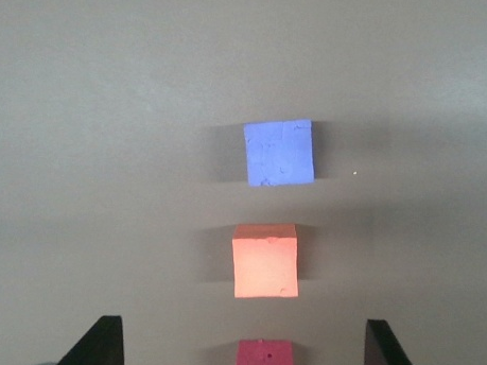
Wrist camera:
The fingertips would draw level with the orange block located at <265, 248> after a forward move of 23.0 centimeters.
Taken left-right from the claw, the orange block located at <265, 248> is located 0.5 centimeters to the right.
